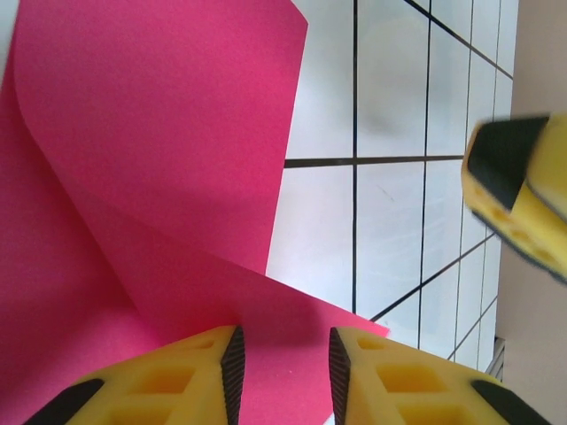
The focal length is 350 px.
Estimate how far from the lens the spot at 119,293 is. It's roughly 102mm from the lens.
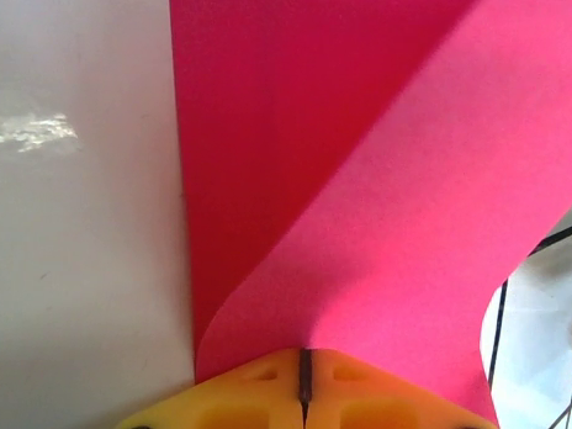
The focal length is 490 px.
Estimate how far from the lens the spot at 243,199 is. It's roughly 75mm from the lens.
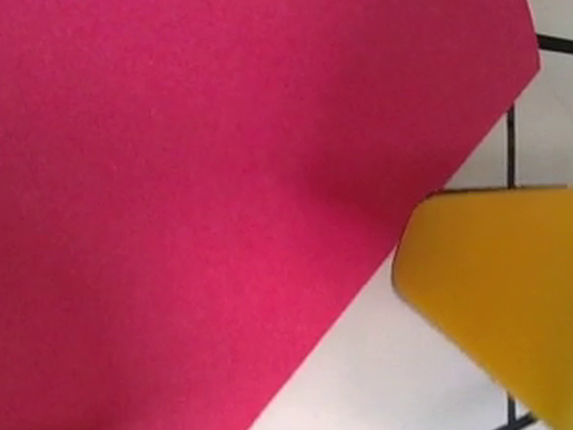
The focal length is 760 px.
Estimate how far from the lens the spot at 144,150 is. It's roughly 113mm from the lens.
